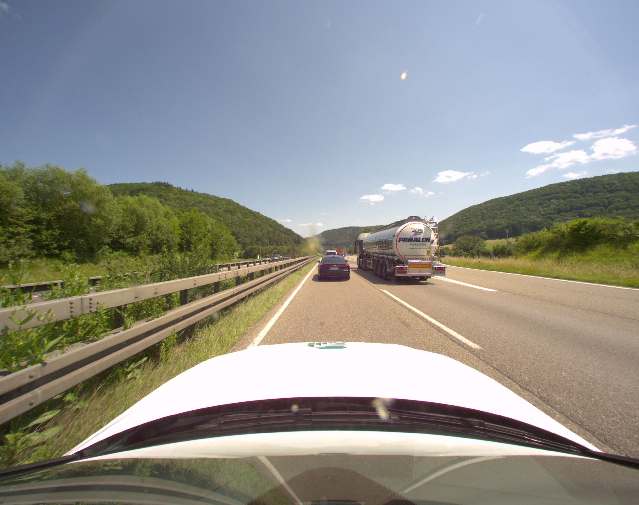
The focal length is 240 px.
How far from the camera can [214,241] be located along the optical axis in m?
50.5

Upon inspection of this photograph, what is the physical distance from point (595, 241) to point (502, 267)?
15.6 metres

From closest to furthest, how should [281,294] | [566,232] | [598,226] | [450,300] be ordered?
[450,300] → [281,294] → [598,226] → [566,232]

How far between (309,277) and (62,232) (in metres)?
28.1

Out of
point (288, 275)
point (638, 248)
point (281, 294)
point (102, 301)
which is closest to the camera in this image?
point (102, 301)

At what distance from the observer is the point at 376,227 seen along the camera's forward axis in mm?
19135

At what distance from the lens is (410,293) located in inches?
348

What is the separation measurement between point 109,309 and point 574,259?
120ft

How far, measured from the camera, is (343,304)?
23.1ft

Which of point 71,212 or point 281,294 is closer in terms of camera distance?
point 281,294

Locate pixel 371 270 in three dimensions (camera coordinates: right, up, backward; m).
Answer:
(4.09, -1.65, -20.72)

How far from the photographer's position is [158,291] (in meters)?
3.41

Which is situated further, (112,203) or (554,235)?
(554,235)

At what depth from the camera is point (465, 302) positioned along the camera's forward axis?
716 cm

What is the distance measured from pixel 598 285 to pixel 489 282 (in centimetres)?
414

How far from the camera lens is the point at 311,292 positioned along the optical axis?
9.30 m

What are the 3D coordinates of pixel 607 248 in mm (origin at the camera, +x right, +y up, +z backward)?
(28304, 206, -23881)

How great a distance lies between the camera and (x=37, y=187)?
22.3 metres

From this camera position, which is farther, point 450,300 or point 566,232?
point 566,232

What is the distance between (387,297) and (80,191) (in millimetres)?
31539

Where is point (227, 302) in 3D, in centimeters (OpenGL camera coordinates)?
(-211, -111, -524)

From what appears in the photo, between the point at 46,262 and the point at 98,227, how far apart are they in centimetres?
524

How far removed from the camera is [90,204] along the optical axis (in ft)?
85.1
